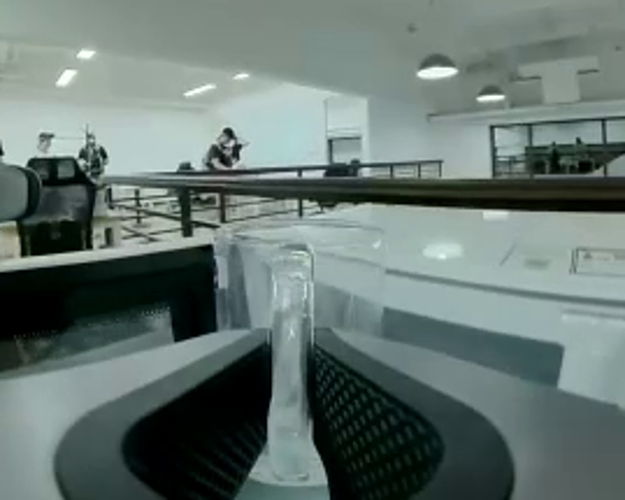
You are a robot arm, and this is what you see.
**distance camera the surface at (70, 291)
Measure in m. Digits only.**
0.25

**Looking at this photo, what's the depth of the surface at (498, 124), in m? Digits only.**
5.97

**between the surface at (245, 1) and the surface at (59, 5) which is further from camera**
surface at (245, 1)

**how far away is the surface at (372, 1) from the surface at (70, 291)
Measure in m. Digits only.**
5.10

